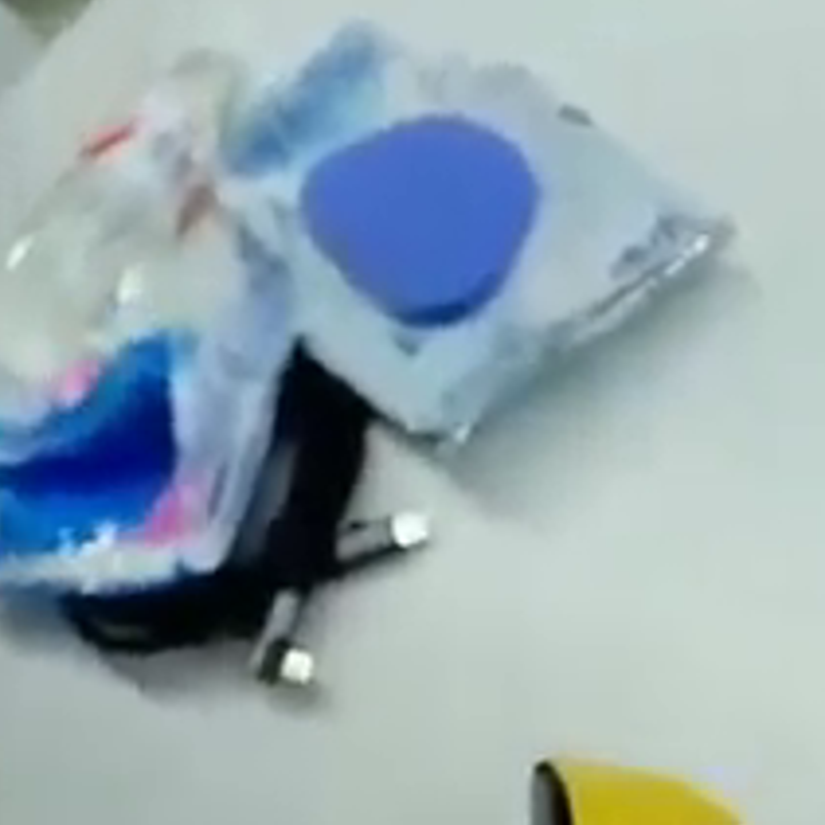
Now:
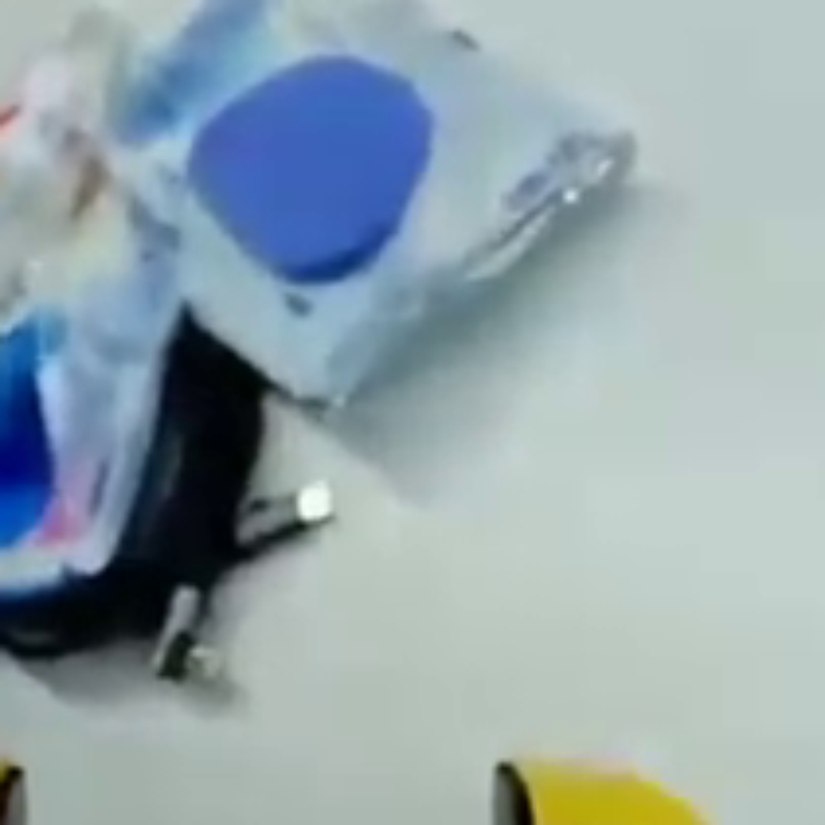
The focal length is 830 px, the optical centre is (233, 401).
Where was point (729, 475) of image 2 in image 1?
[796, 528]
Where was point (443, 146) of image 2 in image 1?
[549, 211]
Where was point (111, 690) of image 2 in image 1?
[197, 687]
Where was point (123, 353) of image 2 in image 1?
[243, 372]
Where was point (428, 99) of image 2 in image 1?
[535, 165]
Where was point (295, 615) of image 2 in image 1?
[388, 631]
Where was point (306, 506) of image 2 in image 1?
[401, 531]
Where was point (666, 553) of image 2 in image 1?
[738, 593]
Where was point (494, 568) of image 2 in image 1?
[583, 598]
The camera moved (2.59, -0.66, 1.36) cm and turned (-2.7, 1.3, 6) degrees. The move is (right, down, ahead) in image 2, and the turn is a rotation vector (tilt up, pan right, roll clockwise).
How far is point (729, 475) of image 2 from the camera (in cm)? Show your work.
Match in image 1: (796, 528)
Lens distortion: too large to triangulate
Depth by eye: about 14.4 cm
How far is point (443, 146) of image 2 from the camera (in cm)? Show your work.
Match in image 1: (549, 211)
Lens distortion: too large to triangulate
Depth by eye: about 22.1 cm
